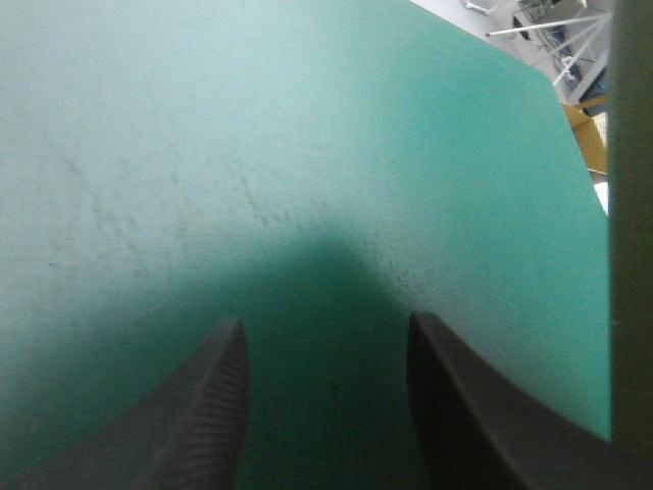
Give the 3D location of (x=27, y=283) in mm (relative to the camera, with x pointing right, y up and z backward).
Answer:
(-125, -27, -216)

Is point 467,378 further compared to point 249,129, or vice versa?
point 249,129

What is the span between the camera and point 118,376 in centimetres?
22.6

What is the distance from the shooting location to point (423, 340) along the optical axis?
4.07 inches

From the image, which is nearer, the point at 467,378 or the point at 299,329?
the point at 467,378

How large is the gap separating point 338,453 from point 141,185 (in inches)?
7.10

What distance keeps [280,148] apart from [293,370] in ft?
0.49

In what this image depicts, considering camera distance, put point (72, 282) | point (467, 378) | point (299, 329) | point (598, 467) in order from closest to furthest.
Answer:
1. point (598, 467)
2. point (467, 378)
3. point (72, 282)
4. point (299, 329)

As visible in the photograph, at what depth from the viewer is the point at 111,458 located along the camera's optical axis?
68mm

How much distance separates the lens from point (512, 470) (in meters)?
0.06

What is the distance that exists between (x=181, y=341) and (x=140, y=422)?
6.97 inches

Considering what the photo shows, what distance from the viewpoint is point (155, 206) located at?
272 mm

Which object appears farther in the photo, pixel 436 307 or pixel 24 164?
pixel 436 307

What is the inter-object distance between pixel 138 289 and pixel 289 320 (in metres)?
0.09

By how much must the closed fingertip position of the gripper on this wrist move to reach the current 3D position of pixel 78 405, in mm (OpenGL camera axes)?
(-103, -45, -91)

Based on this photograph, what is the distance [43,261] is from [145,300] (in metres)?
0.05

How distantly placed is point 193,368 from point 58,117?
20.5 centimetres

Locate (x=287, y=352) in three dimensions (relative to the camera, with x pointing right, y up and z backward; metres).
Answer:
(-0.020, -0.075, -0.285)

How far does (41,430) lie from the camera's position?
19.8 centimetres

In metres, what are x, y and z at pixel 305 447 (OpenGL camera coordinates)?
(-0.009, -0.120, -0.267)

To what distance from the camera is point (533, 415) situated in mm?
76

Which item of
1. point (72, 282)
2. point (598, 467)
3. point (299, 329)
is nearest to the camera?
point (598, 467)

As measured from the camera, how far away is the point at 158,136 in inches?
11.43

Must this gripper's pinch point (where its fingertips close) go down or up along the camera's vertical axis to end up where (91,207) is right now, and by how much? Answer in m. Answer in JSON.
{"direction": "up", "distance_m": 0.037}

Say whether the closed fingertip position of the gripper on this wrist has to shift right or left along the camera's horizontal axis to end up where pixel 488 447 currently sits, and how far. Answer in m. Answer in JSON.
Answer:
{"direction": "right", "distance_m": 0.021}

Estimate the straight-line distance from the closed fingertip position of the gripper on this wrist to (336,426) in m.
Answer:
0.18

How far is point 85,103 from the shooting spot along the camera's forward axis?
0.874ft
